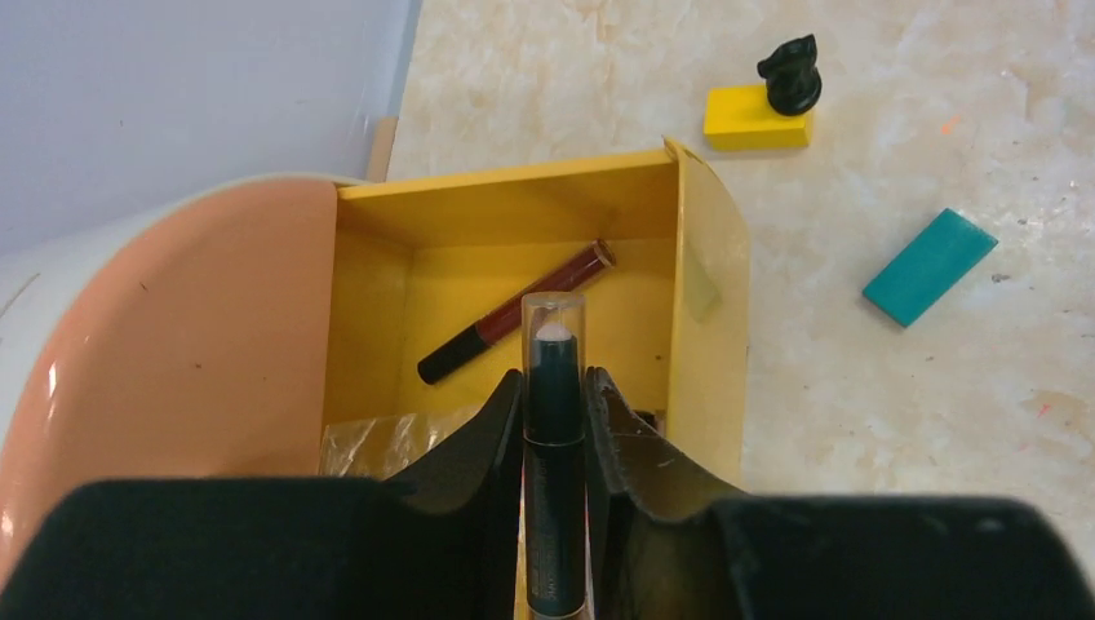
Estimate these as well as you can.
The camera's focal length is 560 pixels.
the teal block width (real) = 2.4 centimetres
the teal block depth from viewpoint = 24.1 centimetres
